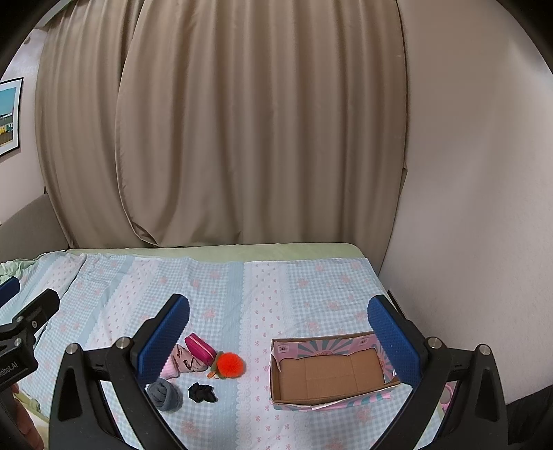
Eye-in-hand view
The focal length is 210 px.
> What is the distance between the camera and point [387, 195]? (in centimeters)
88cm
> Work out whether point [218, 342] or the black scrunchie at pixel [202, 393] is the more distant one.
point [218, 342]
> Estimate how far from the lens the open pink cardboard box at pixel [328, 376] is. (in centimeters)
45cm
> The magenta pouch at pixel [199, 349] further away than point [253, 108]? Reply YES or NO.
NO
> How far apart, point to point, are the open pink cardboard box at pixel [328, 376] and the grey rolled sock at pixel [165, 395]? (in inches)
16in
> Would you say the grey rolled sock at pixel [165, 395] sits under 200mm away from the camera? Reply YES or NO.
NO
